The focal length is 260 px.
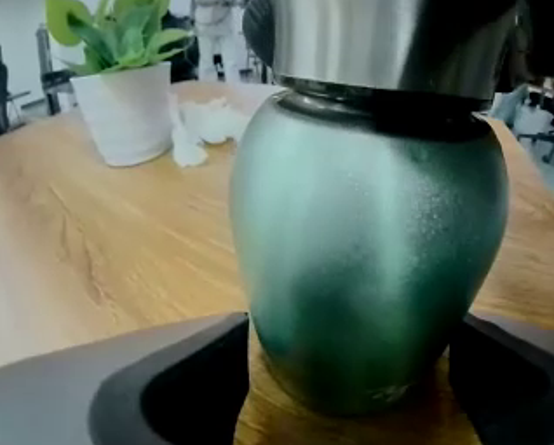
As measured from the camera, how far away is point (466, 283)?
4.9cm

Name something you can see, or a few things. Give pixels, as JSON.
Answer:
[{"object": "green travel cup", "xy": [366, 241]}]

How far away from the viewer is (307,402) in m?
0.09

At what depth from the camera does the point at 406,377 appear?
0.226 feet

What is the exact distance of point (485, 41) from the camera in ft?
0.10

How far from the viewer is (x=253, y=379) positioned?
4.15 inches
